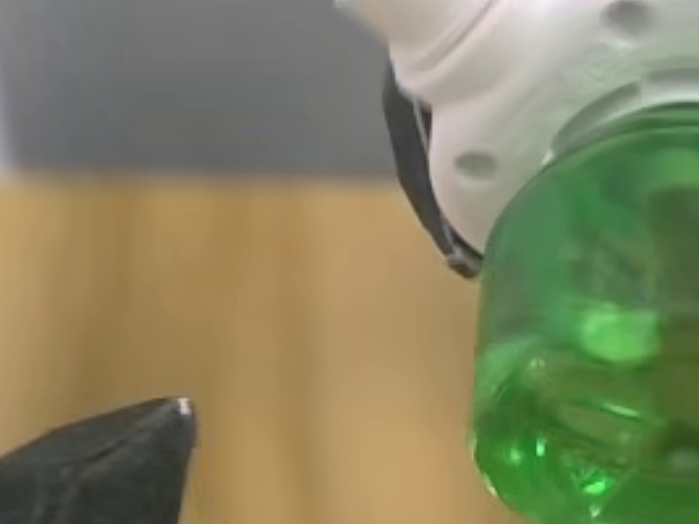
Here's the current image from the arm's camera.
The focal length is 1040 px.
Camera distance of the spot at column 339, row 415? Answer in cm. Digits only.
45.3
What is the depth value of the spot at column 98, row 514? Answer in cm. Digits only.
7.7
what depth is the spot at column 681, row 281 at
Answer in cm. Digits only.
8.6
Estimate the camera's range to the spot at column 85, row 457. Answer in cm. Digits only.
8.1
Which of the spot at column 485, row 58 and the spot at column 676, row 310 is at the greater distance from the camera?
spot at column 485, row 58
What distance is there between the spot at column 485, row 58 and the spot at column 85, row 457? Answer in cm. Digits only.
5.5
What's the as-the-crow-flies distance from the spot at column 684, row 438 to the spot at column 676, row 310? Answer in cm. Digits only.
1.5
